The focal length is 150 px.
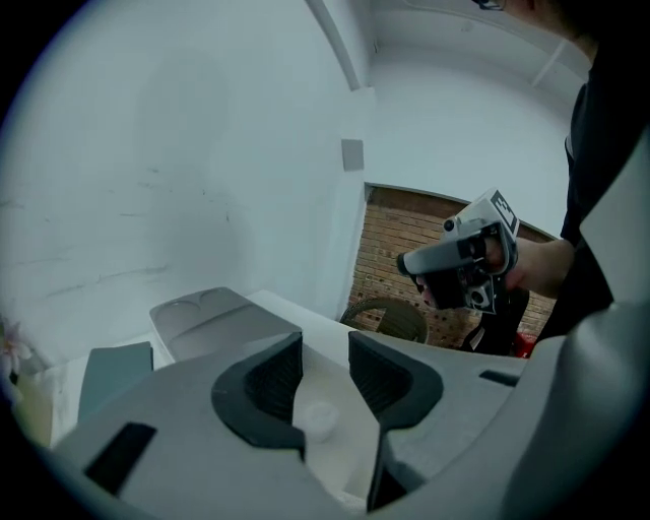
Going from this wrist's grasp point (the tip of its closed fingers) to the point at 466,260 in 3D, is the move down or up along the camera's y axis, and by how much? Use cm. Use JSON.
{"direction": "up", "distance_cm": 5.3}

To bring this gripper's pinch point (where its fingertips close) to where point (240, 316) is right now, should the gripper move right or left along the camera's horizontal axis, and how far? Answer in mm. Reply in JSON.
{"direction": "left", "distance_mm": 179}

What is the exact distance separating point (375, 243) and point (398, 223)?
9.71 inches

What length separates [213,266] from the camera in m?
0.371

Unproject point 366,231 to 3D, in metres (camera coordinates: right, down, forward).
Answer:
(0.336, -0.244, 1.260)

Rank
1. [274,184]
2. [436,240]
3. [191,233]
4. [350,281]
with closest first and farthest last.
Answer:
[191,233], [274,184], [436,240], [350,281]

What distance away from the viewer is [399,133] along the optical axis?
2.901ft

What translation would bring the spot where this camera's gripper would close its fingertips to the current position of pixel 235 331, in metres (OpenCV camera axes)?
(-0.166, 0.071, 0.120)

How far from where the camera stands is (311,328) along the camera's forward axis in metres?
0.413

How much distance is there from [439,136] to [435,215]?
60.8 centimetres

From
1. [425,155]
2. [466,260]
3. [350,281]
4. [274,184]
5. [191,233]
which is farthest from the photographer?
[350,281]

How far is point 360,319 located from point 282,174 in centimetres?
134.1

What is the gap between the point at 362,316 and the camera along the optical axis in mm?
1387

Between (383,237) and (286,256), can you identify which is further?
(383,237)

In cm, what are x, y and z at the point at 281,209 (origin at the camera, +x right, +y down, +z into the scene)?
(-17.5, -19.9, 57.7)

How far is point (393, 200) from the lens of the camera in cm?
113.8

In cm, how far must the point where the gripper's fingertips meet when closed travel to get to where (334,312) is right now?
117.2

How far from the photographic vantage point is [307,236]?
811mm

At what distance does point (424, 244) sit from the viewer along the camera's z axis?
3.585 feet

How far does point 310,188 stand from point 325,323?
62.0cm

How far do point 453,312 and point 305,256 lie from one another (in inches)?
51.13

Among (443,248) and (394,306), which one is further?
(394,306)

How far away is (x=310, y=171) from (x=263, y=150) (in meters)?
0.305

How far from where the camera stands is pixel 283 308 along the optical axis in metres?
0.485

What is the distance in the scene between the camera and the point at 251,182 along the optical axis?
41.5cm

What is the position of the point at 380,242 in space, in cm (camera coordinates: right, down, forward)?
(44.8, -14.7, 122.7)

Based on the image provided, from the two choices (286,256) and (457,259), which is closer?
(457,259)
